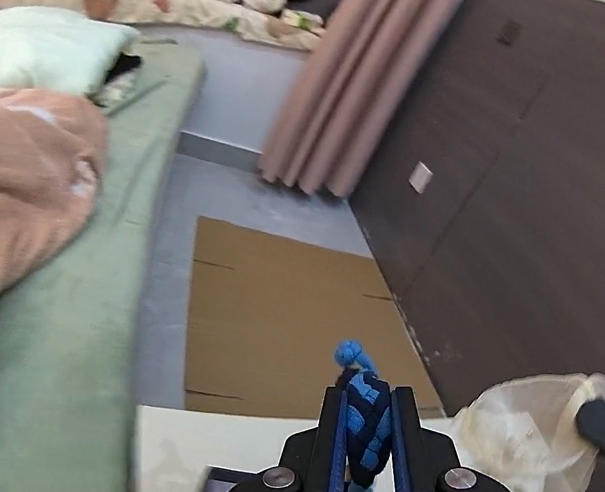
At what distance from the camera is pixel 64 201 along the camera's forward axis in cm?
39.9

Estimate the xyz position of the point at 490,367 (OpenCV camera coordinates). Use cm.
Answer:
(46.7, 30.0, 91.3)

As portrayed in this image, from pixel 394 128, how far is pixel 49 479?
66.76 inches

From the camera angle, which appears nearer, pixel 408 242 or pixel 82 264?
pixel 82 264

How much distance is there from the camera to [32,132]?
37.2cm

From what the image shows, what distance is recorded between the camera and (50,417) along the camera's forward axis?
233 mm

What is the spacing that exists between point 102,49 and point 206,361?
69.5 centimetres

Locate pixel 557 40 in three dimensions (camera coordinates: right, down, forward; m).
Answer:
(0.704, -0.634, 0.911)

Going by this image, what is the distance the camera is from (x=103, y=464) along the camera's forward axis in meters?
0.227

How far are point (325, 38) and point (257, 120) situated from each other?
457mm

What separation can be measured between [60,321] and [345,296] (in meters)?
1.051

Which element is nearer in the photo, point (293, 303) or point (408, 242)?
point (293, 303)

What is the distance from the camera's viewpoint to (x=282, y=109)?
1.570 meters

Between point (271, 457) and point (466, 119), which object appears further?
point (466, 119)

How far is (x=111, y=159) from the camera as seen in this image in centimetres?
54.6

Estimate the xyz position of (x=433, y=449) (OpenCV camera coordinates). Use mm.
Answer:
(32, 51, 90)

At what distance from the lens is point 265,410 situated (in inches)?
32.89

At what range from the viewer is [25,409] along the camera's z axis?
227 millimetres

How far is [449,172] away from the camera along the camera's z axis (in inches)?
49.62

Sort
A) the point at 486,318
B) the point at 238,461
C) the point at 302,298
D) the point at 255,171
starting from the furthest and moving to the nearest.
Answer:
the point at 255,171
the point at 302,298
the point at 486,318
the point at 238,461

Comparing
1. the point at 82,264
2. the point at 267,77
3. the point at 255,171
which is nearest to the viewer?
the point at 82,264

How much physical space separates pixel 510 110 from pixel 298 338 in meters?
0.900

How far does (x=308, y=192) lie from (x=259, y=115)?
0.390 meters
